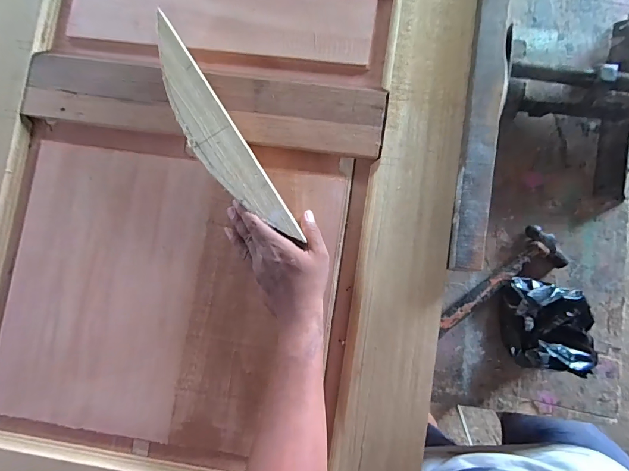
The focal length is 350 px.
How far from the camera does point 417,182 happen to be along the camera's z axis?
0.482 m

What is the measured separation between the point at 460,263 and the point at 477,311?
15.8 centimetres

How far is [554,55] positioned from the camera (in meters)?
0.580

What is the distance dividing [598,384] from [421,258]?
1.199 feet

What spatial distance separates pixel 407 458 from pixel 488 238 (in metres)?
0.352

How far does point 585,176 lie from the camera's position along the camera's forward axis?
0.558 metres

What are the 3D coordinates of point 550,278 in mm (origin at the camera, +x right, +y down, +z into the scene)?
(382, 70, 550)

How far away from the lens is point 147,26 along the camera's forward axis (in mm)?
539

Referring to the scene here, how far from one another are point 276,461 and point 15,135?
0.595 meters

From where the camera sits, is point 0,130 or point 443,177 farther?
point 0,130

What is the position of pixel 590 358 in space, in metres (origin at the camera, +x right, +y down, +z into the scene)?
(0.364, 0.162, 0.447)

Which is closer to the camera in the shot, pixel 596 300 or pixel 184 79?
pixel 184 79

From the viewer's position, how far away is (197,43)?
0.517 m

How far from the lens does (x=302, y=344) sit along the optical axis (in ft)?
1.357

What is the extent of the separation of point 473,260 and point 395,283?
0.104 m

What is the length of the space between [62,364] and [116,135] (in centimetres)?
34.3

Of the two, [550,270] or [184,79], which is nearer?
[184,79]

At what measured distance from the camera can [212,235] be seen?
50.3cm

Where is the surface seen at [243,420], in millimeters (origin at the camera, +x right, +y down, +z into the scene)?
(-99, 258, 482)

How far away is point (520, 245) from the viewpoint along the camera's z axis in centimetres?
55.1

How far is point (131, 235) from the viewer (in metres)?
0.511
